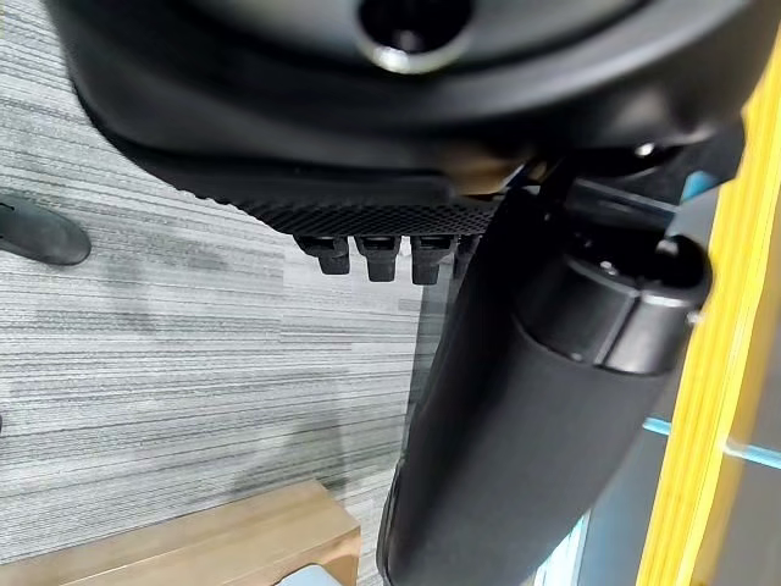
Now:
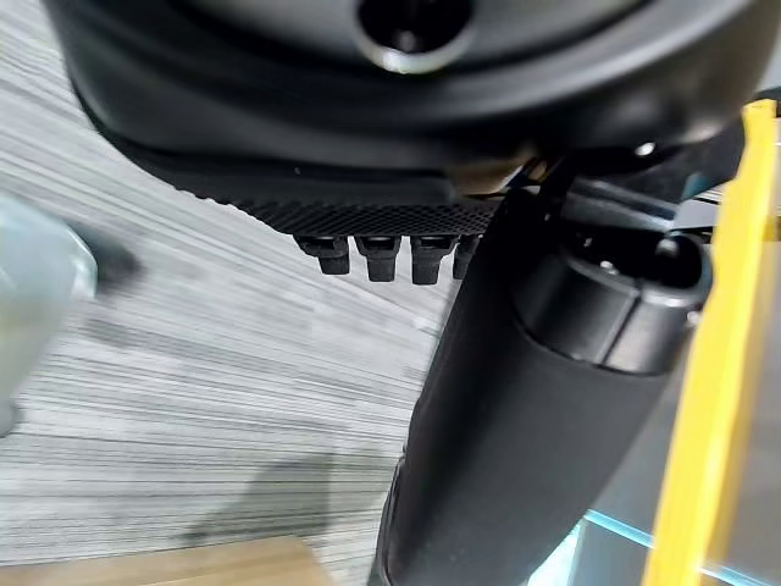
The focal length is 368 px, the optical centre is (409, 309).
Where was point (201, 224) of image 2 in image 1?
[126, 184]
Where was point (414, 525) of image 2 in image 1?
on the gripper
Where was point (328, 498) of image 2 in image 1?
[341, 440]
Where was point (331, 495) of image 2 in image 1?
[343, 437]
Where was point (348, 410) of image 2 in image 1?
[345, 356]
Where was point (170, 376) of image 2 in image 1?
[141, 354]
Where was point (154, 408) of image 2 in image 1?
[134, 387]
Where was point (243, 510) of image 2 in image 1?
[256, 465]
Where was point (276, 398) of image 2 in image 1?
[264, 357]
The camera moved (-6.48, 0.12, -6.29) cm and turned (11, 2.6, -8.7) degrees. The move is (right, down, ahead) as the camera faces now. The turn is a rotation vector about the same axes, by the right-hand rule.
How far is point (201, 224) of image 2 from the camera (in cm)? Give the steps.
In image 1: (126, 184)
Lens distortion: small
With the camera's turn undone = (126, 184) rotated by (-11, -2.6, 8.7) degrees = (132, 215)
Parallax in x = 132 - 201 = -69 px
Pixels from centre = 132 - 409 = -277 px
Depth = (focal length · move right - pixels from centre · move ahead) / parallax = (368 · (-6.48) - (-277) · (-6.29)) / (-69) = (-2384.64 - 1742.33) / (-69) = -4126.97 / (-69) = 59.8 cm
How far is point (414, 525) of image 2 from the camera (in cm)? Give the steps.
In image 1: it moves with the camera, so can't triangulate
Depth ≈ 8.9 cm
